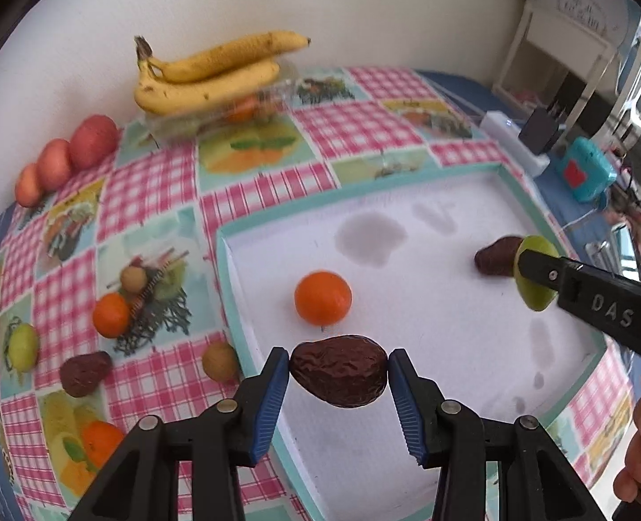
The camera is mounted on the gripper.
closer one? the point at (488, 71) / the point at (106, 235)
Reply in plain English. -> Closer: the point at (106, 235)
closer one? the point at (330, 458) / the point at (254, 234)
Reply in plain English. -> Closer: the point at (330, 458)
closer one? the point at (427, 354) / the point at (328, 387)
Reply in plain English. -> Closer: the point at (328, 387)
Camera distance of the point at (426, 236)? Reply in plain English. -> About 8.6 inches from the camera.
Compute the norm of the vector from the point at (426, 236) to the point at (330, 458). Reply in plain English. -> 7.3 inches or so.
